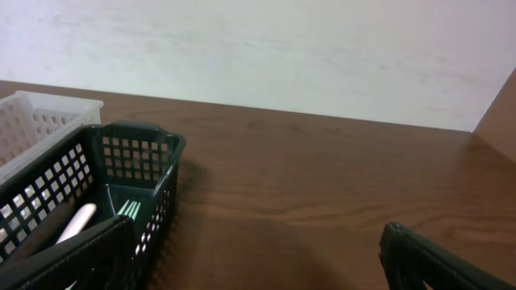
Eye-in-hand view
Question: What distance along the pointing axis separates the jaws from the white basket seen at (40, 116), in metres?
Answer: Something like 0.269 m.

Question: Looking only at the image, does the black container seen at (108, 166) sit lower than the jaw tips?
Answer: No.

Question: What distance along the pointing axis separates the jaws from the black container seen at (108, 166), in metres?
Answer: Something like 0.214 m.

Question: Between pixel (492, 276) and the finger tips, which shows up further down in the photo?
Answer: Pixel (492, 276) is further down in the photo.

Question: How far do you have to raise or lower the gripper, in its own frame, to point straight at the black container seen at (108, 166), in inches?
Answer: Move the gripper 3.6 in down.

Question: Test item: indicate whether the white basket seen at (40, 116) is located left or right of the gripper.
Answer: That's left.

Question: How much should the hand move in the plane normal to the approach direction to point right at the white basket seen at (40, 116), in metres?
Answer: It's 0.300 m to the left and 0.043 m down.

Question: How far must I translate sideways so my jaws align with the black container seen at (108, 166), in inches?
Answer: Maybe 7.4 in to the left.

